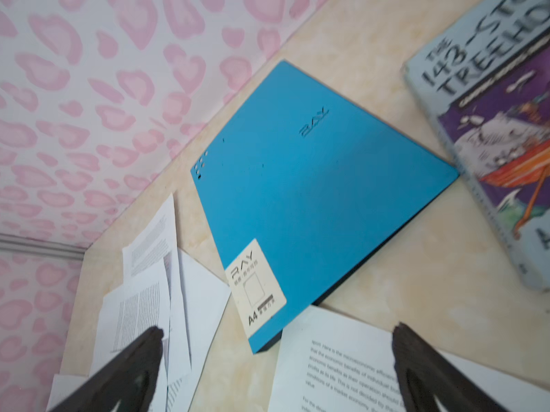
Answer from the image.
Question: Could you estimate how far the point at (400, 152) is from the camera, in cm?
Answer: I'd estimate 21.3 centimeters.

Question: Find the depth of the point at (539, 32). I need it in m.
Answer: Looks like 0.154 meters.

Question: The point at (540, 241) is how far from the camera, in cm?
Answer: I'd estimate 13.1 centimeters.

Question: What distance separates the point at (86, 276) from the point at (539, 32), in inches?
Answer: Best guess: 36.7 inches.

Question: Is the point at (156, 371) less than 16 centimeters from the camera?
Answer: Yes

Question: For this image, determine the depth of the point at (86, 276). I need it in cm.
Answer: Around 66.7 centimeters.

